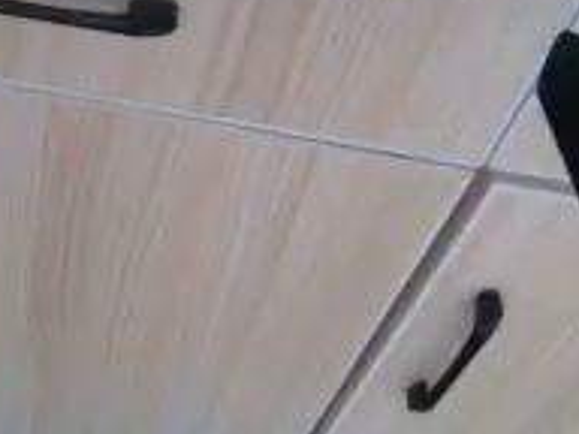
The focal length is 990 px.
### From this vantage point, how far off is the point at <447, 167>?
52.8 cm or so.

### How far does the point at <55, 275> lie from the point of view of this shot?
Depth: 63.2 cm.

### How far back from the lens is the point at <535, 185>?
That's 54.5 cm.

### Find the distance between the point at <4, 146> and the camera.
It's 51.6 cm away.

